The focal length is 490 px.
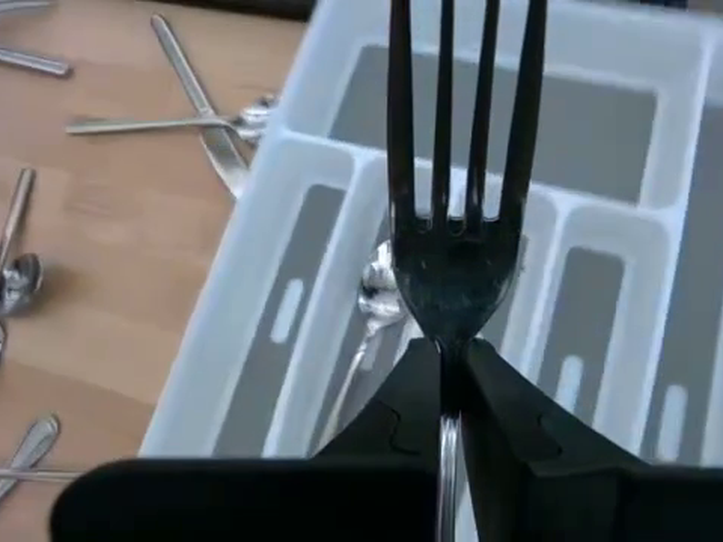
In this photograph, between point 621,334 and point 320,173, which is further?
point 320,173

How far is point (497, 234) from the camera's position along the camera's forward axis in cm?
10.3

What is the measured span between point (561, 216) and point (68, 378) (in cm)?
33.2

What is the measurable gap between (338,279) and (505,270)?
0.192m

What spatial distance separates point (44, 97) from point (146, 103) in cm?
9.3

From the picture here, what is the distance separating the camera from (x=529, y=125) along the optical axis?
10.9 centimetres

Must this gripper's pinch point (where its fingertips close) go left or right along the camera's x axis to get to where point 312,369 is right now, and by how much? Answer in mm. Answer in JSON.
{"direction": "left", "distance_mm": 47}

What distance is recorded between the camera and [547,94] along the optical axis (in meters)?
0.320

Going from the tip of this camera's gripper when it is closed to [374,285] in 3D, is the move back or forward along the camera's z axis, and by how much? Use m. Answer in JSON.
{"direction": "forward", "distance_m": 0.180}

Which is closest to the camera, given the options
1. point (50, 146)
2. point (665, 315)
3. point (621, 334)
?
point (665, 315)

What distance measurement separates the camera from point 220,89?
0.384 metres

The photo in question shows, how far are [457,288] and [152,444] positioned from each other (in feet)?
0.761

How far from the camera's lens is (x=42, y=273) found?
0.369m

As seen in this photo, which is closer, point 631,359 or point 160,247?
point 631,359

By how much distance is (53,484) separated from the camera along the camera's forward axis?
1.059ft

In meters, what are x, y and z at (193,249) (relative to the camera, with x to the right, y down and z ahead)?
(-0.116, -0.015, 0.352)

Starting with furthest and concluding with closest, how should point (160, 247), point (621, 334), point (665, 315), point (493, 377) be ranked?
point (160, 247) > point (621, 334) > point (665, 315) > point (493, 377)

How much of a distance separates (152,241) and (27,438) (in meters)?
0.149

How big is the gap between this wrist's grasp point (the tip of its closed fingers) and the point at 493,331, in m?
0.175

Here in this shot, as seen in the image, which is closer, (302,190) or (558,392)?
(558,392)

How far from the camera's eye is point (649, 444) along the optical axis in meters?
0.242

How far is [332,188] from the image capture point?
330 mm

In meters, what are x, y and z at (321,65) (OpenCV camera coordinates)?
(-0.026, -0.137, 0.329)

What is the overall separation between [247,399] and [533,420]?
0.265m

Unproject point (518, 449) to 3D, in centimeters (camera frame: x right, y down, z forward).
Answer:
(2.0, 2.3, 6.1)

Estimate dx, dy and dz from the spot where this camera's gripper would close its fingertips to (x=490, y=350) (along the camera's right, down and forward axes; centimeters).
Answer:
(0.6, -0.3, -1.1)

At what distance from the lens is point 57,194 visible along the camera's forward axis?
1.269 ft
